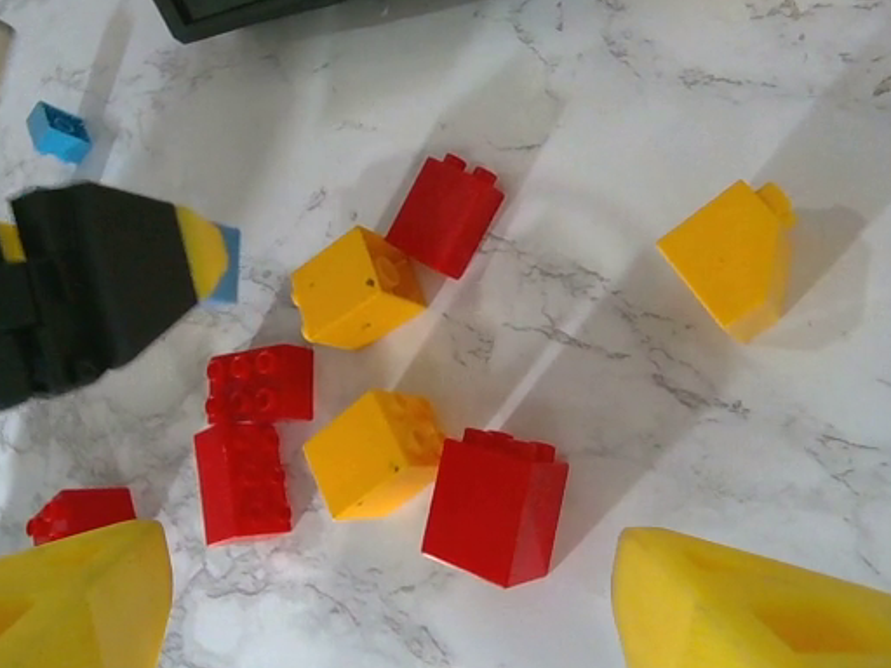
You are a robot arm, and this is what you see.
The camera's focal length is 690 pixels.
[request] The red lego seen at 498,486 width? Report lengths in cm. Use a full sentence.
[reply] For the red lego seen at 498,486, the width is 4.1 cm.
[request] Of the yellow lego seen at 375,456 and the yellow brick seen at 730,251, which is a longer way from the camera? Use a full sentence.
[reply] Between the yellow lego seen at 375,456 and the yellow brick seen at 730,251, the object deeper in the scene is the yellow lego.
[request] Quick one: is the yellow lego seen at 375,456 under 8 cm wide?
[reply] yes
